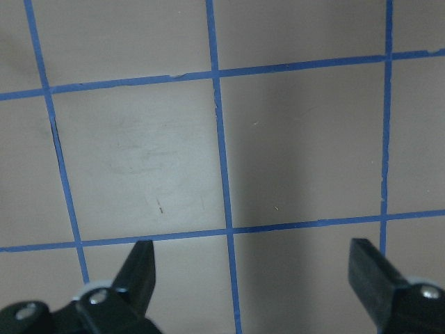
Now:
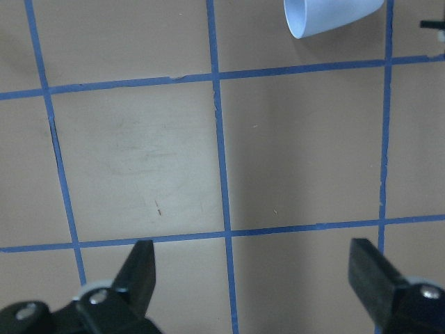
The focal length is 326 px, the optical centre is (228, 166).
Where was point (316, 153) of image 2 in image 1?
[316, 150]
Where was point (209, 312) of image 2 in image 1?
[212, 310]
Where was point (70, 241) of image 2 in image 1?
[72, 240]
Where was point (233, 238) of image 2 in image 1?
[235, 235]
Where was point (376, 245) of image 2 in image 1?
[377, 243]
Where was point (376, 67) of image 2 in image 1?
[376, 63]
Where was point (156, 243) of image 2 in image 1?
[157, 242]
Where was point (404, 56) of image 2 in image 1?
[404, 51]
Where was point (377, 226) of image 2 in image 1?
[378, 222]
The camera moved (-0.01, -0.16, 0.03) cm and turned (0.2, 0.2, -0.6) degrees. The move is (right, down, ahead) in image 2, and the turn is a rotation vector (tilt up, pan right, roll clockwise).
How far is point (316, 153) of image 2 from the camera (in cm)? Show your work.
Same point in image 1: (316, 150)
Lens distortion: small
With the camera's turn undone = (316, 150) rotated by (-0.2, -0.2, 0.6) degrees = (315, 152)
Parallax in x = 315 - 316 = -1 px, too small to triangulate
Depth ~ 47.7 cm
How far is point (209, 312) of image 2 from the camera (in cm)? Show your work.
Same point in image 1: (212, 310)
Lens distortion: small
With the camera's turn undone = (212, 310) rotated by (-0.2, -0.2, 0.6) degrees = (209, 311)
Parallax in y = 311 - 312 = -1 px, too small to triangulate
Depth ~ 54.0 cm
